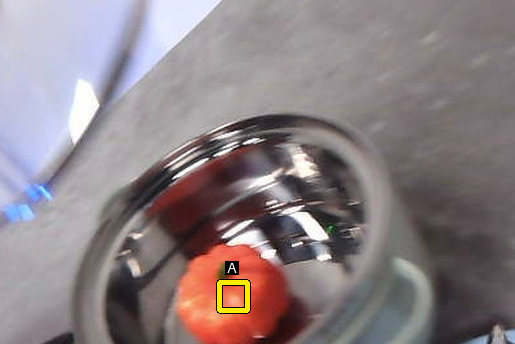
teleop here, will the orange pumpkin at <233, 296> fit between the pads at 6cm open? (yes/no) no
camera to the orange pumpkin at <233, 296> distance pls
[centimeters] 39.5
